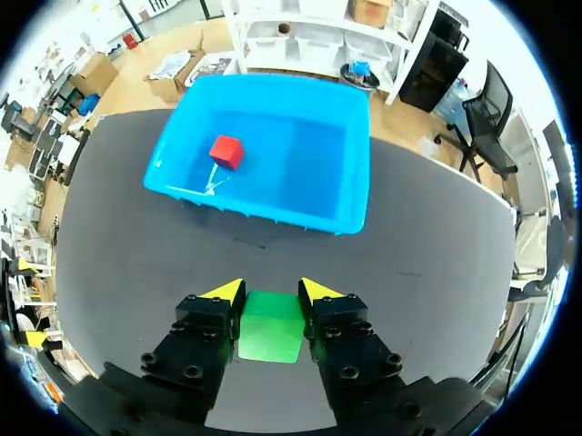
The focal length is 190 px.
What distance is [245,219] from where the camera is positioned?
227 millimetres

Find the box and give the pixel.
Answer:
(350, 173)

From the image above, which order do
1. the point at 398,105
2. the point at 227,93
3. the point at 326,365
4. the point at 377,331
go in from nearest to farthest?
the point at 326,365
the point at 377,331
the point at 227,93
the point at 398,105

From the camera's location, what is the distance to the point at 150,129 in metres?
0.275

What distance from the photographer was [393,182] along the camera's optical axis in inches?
8.90

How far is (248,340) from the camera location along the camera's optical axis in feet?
0.271

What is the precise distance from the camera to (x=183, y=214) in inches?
9.12

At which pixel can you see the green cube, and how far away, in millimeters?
(270, 339), 82 millimeters

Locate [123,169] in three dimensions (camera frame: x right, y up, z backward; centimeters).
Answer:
(-28.5, 7.8, -25.6)

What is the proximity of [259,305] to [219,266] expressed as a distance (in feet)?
0.453

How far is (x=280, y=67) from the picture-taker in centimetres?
106.3

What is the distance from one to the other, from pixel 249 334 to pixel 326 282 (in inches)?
5.60

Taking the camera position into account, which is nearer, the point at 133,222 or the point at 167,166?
the point at 167,166

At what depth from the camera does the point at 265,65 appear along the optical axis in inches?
42.29

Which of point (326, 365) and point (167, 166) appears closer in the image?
point (326, 365)

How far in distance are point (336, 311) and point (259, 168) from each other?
0.200 metres

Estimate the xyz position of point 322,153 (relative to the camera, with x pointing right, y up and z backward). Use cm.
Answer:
(5.4, 7.6, -23.6)

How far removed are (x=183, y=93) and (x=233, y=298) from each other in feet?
5.099

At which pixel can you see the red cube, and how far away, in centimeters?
(225, 151), 21.4 centimeters

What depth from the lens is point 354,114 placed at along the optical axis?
0.197 m
